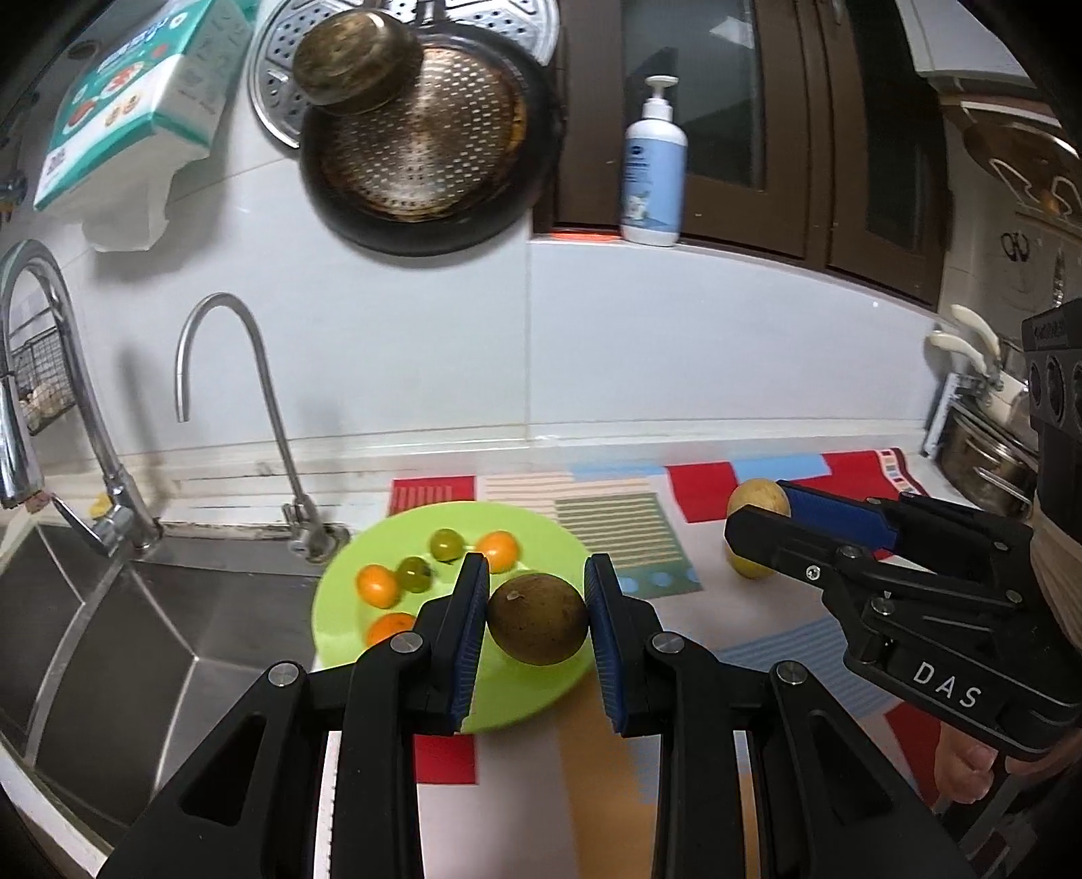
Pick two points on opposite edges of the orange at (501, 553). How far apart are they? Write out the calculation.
Actual size ≈ 3.3 cm
Edges: (486, 534), (512, 567)
Apparent size = √((512 - 486)² + (567 - 534)²) = 42 px
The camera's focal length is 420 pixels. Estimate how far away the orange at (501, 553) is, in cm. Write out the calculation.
Depth = focal length · actual size / apparent size = 420 · 3.3 / 42 = 33.0 cm
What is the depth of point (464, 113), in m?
0.232
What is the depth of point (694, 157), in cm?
36.2
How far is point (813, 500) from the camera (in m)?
0.136
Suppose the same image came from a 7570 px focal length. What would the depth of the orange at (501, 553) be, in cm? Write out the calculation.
Depth = focal length · actual size / apparent size = 7570 · 3.3 / 42 = 594.8 cm
